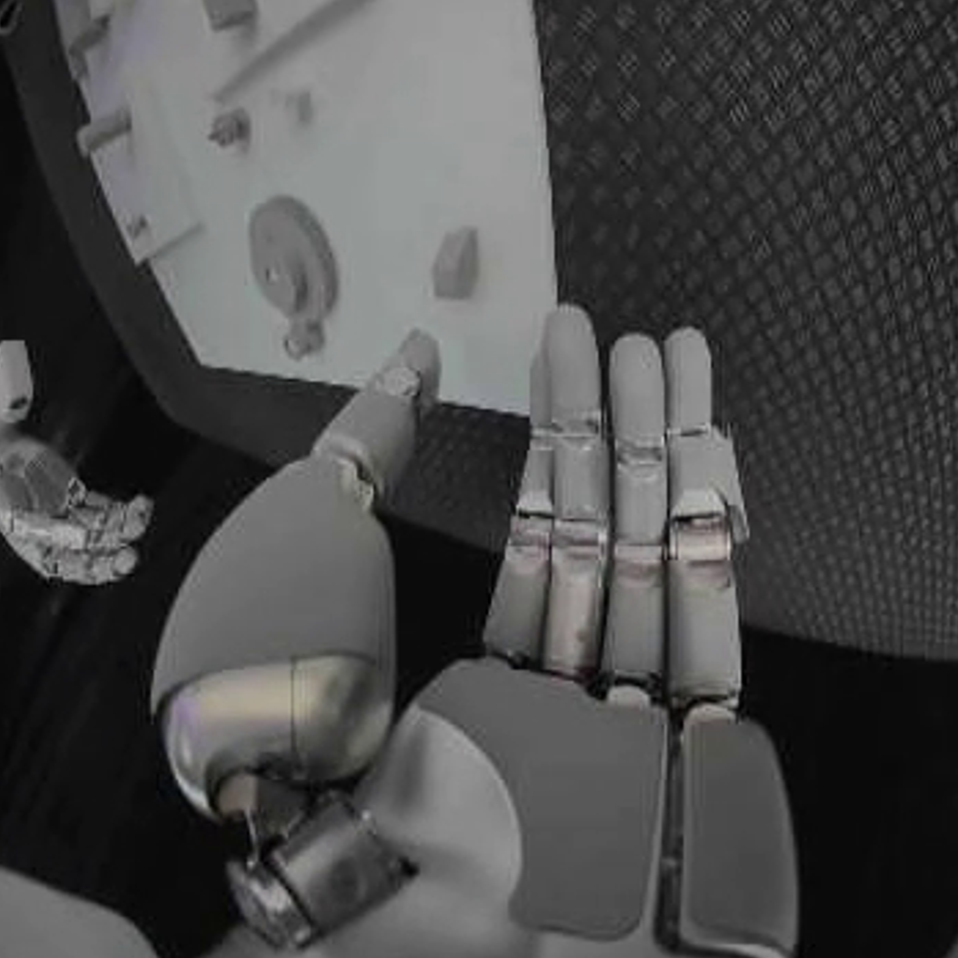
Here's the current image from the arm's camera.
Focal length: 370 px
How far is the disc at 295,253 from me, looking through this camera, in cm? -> It's about 17 cm away.
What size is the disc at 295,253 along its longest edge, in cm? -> My estimate is 7 cm.
